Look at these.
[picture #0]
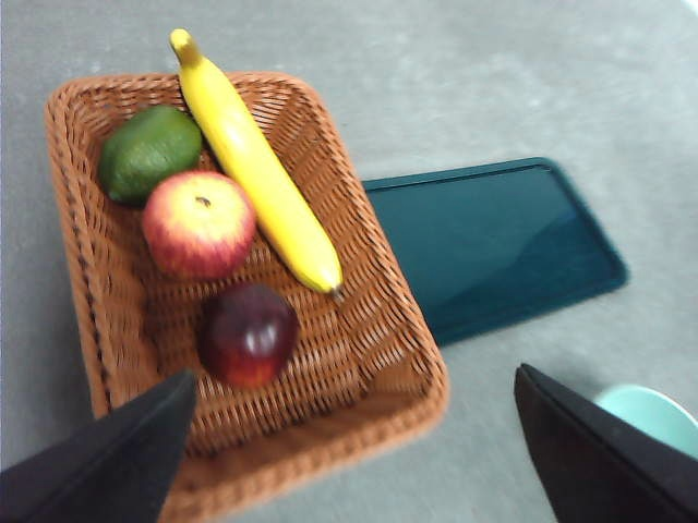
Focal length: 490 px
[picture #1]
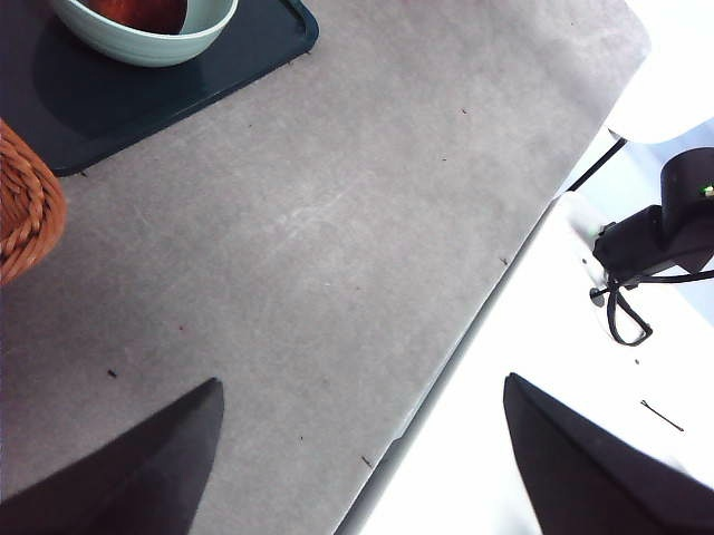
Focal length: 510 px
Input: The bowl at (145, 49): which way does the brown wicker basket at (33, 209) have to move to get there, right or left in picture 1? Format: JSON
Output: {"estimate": "right"}
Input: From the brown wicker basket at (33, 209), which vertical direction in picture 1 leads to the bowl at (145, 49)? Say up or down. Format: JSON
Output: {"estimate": "up"}
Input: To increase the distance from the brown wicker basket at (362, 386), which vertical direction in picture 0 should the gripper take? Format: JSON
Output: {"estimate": "up"}
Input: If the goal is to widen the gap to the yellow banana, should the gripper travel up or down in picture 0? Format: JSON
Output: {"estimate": "down"}
